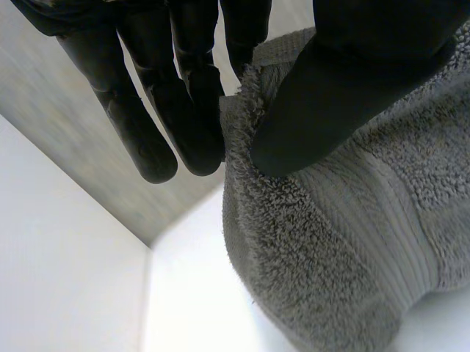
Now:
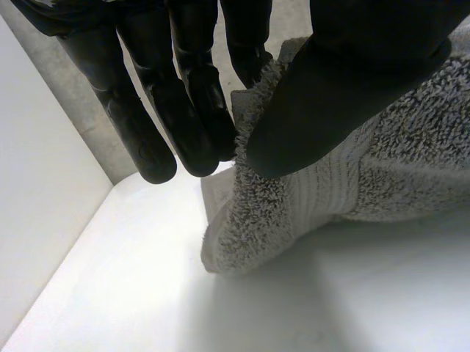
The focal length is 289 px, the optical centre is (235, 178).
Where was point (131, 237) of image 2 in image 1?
[197, 297]
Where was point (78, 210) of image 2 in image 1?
[135, 283]
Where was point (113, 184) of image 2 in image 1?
[150, 247]
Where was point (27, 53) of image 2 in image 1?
[52, 160]
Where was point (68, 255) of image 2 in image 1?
[146, 325]
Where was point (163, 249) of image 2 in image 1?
[232, 303]
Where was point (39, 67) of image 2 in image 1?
[64, 168]
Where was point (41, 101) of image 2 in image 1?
[76, 198]
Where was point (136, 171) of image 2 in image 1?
[166, 230]
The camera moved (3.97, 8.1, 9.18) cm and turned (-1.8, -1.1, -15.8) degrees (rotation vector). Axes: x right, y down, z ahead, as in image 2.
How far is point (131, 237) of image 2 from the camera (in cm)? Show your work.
Match in image 1: (197, 297)
Lens distortion: small
Corrected for the turn = (197, 297) rotated by (1.8, 1.1, 15.8) degrees = (174, 272)
Disparity in x = 174 − 131 = 43 px
Pixels from centre = 174 − 235 = -61 px
Depth = (focal length × move right − pixels from centre × move ahead) / disparity = (289 × 3.97 − (-61) × 9.18) / 43 = (1147.33 − (-559.98)) / 43 = 1707.31 / 43 = 39.7 cm
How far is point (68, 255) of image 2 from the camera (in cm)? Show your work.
Match in image 1: (146, 325)
Lens distortion: small
Corrected for the turn = (146, 325) rotated by (1.8, 1.1, 15.8) degrees = (119, 285)
Disparity in x = 119 − 68 = 51 px
Pixels from centre = 119 − 235 = -116 px
Depth = (focal length × move right − pixels from centre × move ahead) / disparity = (289 × 3.97 − (-116) × 9.18) / 51 = (1147.33 − (-1064.88)) / 51 = 2212.21 / 51 = 43.4 cm
